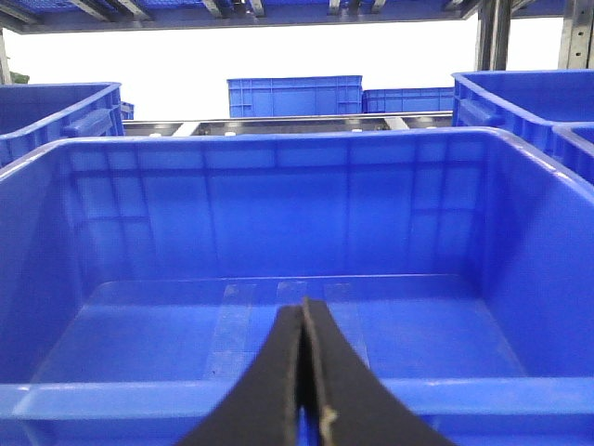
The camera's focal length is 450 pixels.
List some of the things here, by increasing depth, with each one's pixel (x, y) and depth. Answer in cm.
blue plastic bin: [140, 279], 48.2 cm
blue plastic bin: [528, 105], 70.4 cm
blue plastic bin: [32, 116], 72.8 cm
metal shelf rack: [206, 125], 102.5 cm
blue plastic bin: [326, 95], 130.6 cm
blue plastic bin: [435, 98], 155.9 cm

